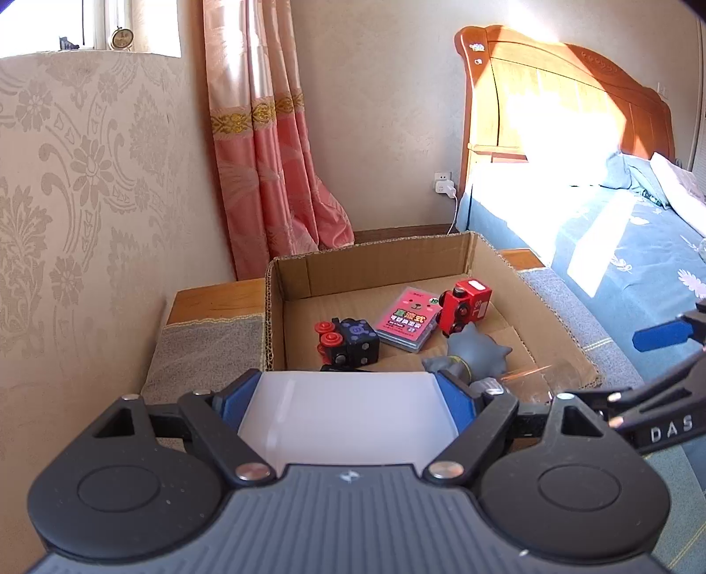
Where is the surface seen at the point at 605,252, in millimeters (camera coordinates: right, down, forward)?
(680, -114, 671)

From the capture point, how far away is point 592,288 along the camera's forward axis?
66.6 cm

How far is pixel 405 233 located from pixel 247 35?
3.856 ft

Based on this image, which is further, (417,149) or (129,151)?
(417,149)

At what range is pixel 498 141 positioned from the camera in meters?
1.160

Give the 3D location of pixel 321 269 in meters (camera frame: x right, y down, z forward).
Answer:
(-0.031, -0.030, 0.373)

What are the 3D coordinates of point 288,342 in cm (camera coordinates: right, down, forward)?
(-6.2, 4.9, 33.4)

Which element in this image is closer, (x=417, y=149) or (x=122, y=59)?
(x=122, y=59)

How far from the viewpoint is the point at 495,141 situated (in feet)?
3.802

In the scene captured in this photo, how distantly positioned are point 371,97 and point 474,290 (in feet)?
3.869

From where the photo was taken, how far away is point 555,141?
110.0 centimetres

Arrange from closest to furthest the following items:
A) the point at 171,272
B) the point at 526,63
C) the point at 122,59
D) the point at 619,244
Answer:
the point at 122,59, the point at 171,272, the point at 619,244, the point at 526,63

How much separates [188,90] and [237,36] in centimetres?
16.3

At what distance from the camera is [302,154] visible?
3.046ft

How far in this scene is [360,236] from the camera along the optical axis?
153.2 centimetres

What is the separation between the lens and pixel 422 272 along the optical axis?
40.5cm

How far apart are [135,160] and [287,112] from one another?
1.922 feet

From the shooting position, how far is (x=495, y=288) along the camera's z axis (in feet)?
1.167

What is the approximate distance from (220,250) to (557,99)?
152.6cm

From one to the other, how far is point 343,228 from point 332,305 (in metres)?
0.900

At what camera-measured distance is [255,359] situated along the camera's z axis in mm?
331

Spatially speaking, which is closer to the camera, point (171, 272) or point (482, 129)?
point (171, 272)

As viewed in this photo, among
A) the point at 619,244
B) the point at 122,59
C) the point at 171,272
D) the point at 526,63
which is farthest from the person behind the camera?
the point at 526,63
